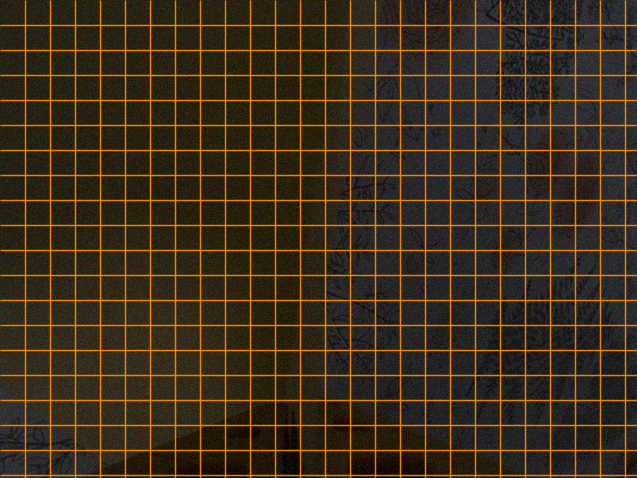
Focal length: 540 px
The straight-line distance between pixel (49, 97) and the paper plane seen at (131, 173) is 22 millimeters.
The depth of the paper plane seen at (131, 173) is 112 millimeters.
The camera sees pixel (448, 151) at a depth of 181 millimeters.
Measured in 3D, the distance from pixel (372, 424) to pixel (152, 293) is 63 millimeters.
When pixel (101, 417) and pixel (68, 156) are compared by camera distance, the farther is pixel (101, 417).
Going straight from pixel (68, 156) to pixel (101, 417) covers 62 millimeters.
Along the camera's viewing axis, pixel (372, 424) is 81 millimeters out.
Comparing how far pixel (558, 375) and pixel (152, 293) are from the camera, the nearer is pixel (152, 293).
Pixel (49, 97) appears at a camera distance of 98 millimeters.
